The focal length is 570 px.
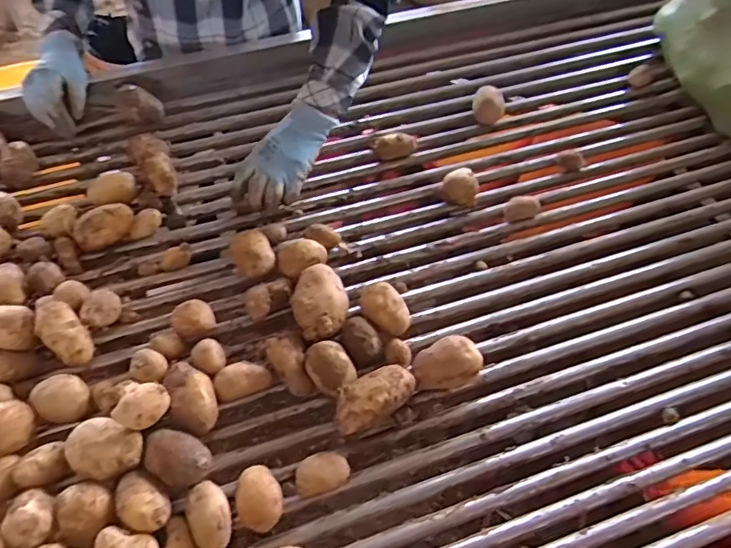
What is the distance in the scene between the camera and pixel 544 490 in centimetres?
64.7

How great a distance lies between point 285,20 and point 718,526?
97.6 cm

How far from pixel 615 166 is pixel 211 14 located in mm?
741

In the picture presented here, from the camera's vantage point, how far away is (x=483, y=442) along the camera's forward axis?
2.199ft

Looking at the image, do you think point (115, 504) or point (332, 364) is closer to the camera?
point (115, 504)

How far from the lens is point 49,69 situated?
0.839 metres

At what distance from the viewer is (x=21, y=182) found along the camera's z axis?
2.711 ft

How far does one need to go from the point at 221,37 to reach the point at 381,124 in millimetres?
318

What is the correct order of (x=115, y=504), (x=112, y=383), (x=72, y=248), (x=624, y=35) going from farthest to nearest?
1. (x=624, y=35)
2. (x=72, y=248)
3. (x=112, y=383)
4. (x=115, y=504)

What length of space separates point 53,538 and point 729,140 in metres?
1.168

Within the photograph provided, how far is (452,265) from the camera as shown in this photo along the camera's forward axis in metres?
0.820

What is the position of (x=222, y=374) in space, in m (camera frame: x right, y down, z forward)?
(-0.165, 0.116, 0.650)

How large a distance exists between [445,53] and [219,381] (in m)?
0.804

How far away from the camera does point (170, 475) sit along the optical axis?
0.582 meters

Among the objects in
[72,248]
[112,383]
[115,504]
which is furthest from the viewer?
[72,248]

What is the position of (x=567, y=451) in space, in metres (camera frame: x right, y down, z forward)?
(0.234, 0.206, 0.681)

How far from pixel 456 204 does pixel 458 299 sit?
0.162m

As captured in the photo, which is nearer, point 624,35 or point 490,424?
point 490,424

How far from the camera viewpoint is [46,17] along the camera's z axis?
885mm

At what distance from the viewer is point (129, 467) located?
1.912 ft

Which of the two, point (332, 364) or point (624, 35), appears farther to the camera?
point (624, 35)

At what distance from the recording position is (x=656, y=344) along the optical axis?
0.783 m

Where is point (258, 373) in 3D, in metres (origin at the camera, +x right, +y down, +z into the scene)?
(-0.125, 0.116, 0.656)
